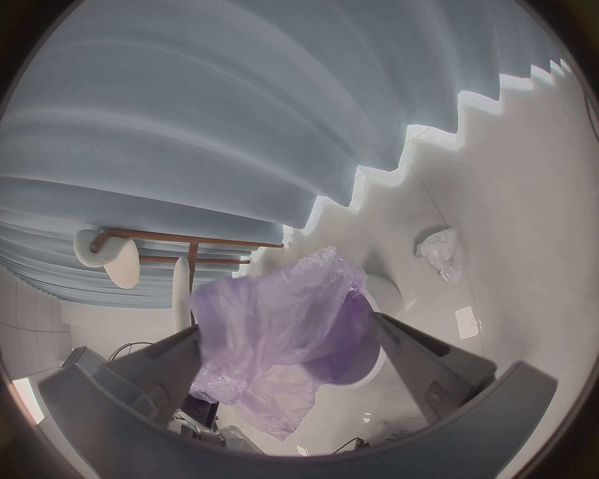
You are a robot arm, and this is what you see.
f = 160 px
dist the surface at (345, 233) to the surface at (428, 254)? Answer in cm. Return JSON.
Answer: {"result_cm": 26.7}
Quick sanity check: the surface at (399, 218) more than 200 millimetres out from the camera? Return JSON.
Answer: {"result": true}
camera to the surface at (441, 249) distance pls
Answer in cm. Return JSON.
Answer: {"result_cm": 28.2}
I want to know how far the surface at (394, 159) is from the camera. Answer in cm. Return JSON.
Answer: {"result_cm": 34.8}
